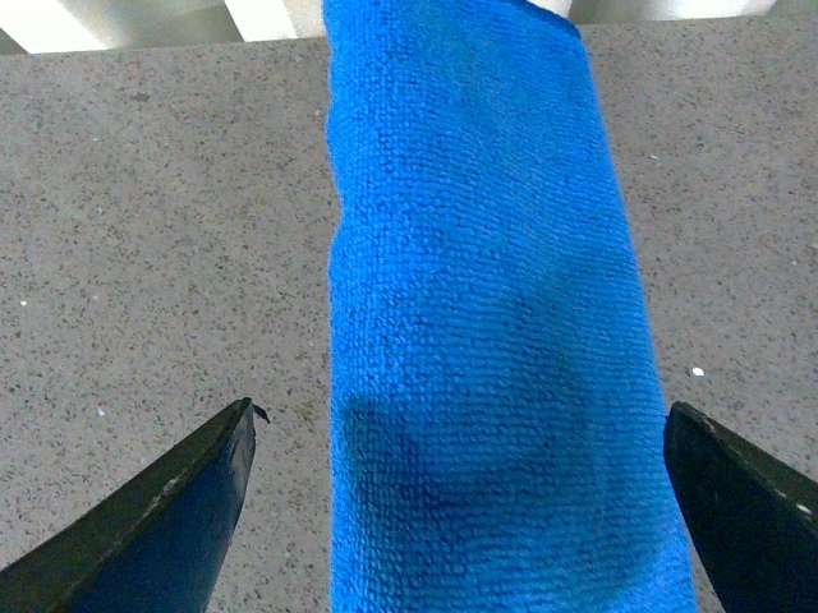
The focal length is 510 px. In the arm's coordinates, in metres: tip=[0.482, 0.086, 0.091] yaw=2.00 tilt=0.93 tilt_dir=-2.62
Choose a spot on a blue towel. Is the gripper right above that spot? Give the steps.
Blue towel: at (501, 484)
Where the gripper would land: (453, 426)
Error right in the image ≈ 0.009 m
Error up in the image ≈ -0.011 m
Image right, in the arm's axes = (cos(yaw), sin(yaw)) = (cos(2.00), sin(2.00)) = (-0.416, 0.909)
Image up, in the arm's axes = (-sin(yaw), cos(yaw)) = (-0.909, -0.416)
Move = error right × image right + error up × image up = 0.009 × (-0.416, 0.909) + (-0.011) × (-0.909, -0.416) = (0.006, 0.013) m
Goal = tip + move = (0.482, 0.086) + (0.006, 0.013) = (0.488, 0.099) m
Distance to move = √(0.006² + 0.013²) = 0.014 m
Lined up (within 0.02 m)? 0.014 < 0.02, so yes
